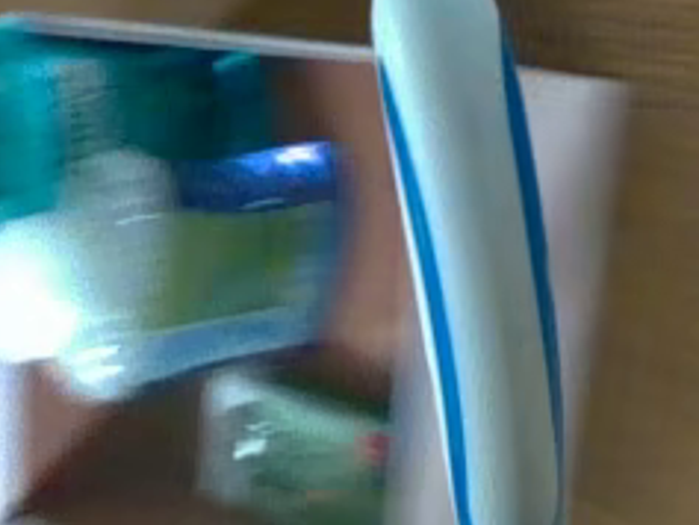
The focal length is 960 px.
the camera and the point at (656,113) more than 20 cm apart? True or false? true
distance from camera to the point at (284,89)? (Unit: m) 0.388 m
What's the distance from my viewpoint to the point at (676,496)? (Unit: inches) 11.7 in
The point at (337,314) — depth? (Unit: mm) 380 mm
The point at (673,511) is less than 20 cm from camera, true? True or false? false
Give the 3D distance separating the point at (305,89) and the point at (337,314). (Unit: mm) 89 mm
